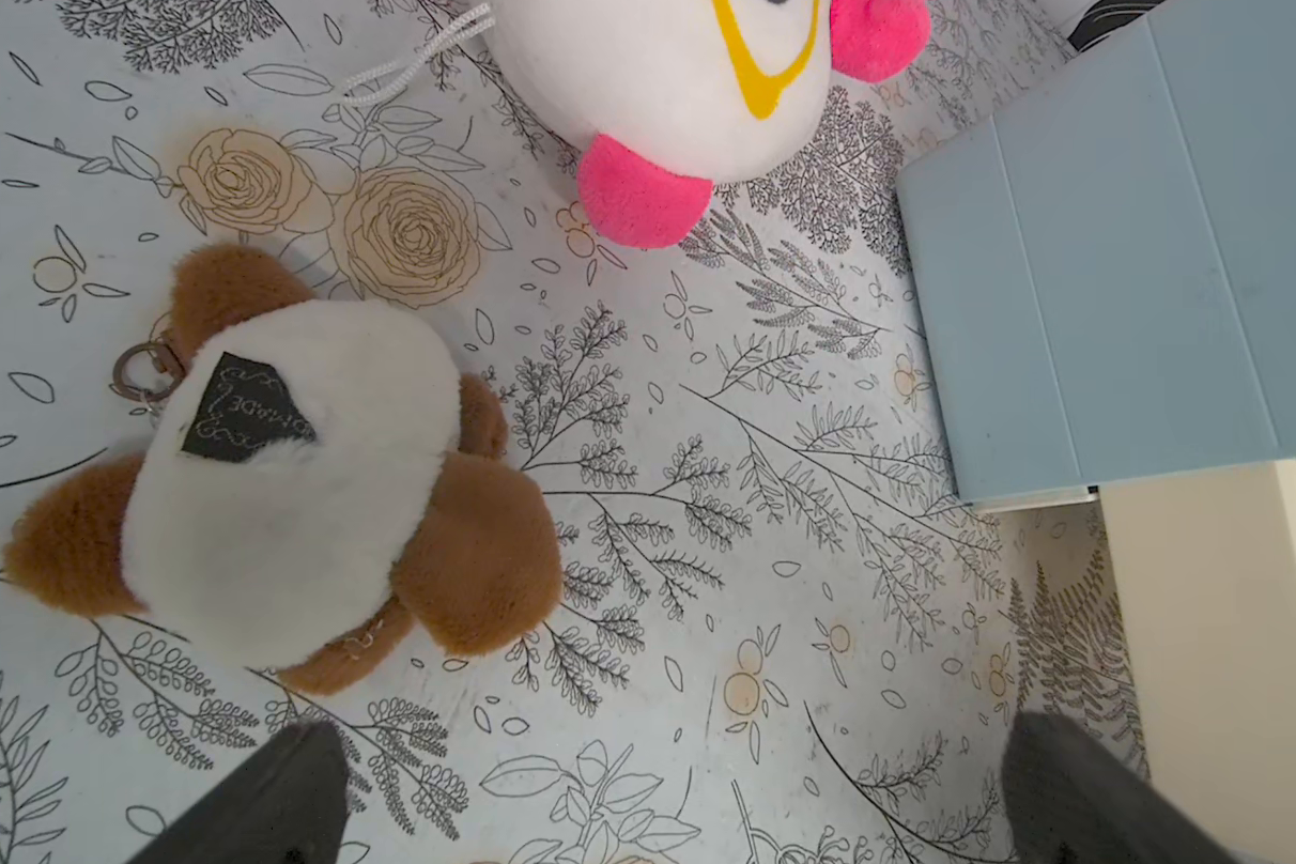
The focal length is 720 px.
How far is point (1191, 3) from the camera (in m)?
0.21
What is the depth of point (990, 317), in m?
0.27
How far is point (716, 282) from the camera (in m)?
0.25
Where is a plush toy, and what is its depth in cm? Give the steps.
Position in the image: (320, 514)
Edge pixels: (157, 429), (561, 590)
Apparent size = sqrt((561 - 157)**2 + (590 - 429)**2) = 435 px
Physical size ~ 9.1 cm
Depth = focal length * physical size / apparent size = 720 * 9.1 / 435 = 15.1 cm
